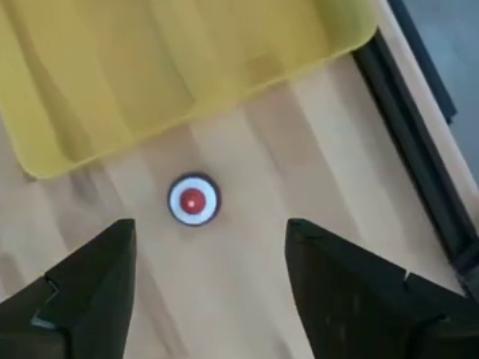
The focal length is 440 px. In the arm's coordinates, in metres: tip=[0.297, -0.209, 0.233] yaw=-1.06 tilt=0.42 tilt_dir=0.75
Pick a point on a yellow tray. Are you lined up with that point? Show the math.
Yellow tray: at (140, 23)
Going straight down, the gripper lands at: (222, 207)
Offset right in the picture ≈ -0.065 m
Offset up in the picture ≈ 0.149 m
Picture right, in the arm's axes = (cos(yaw), sin(yaw)) = (cos(-1.06), sin(-1.06)) = (0.489, -0.872)
Picture up, in the arm's axes = (-sin(yaw), cos(yaw)) = (0.872, 0.489)
Move = offset right · picture right + offset up · picture up = -0.065 · (0.489, -0.872) + 0.149 · (0.872, 0.489) = (0.098, 0.130) m
Goal = tip + move = (0.297, -0.209) + (0.098, 0.130) = (0.395, -0.079) m
Length of the move = √(0.098² + 0.130²) = 0.163 m
Lined up (within 0.02 m)? 0.163 ≥ 0.02, so no
